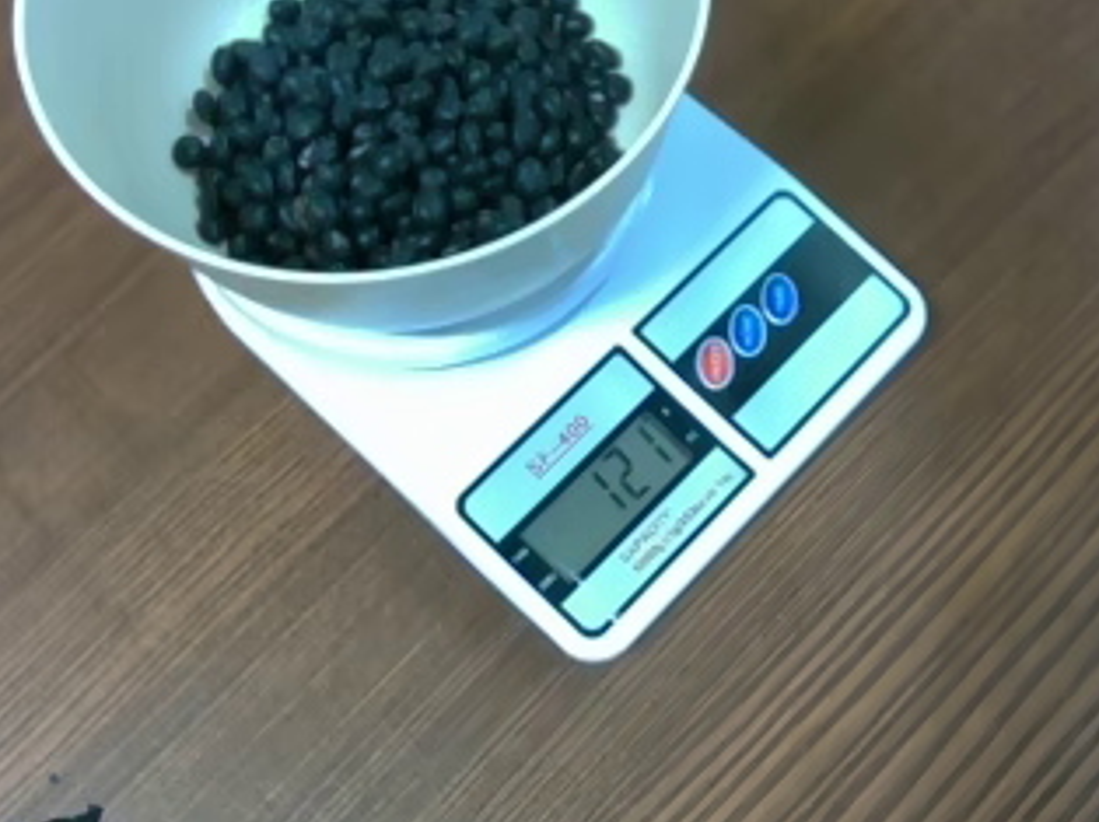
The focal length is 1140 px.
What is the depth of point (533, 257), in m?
0.27
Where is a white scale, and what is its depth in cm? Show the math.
Location: (589, 428)
Opposite edges: (395, 484), (736, 133)
Size in the image = √((736 − 395)² + (484 − 133)²) = 489 px
Actual size ≈ 15.0 cm
Distance = focal length × actual size / size in the image = 1140 × 15.0 / 489 = 35.0 cm
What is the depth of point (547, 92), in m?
0.32
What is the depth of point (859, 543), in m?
0.34
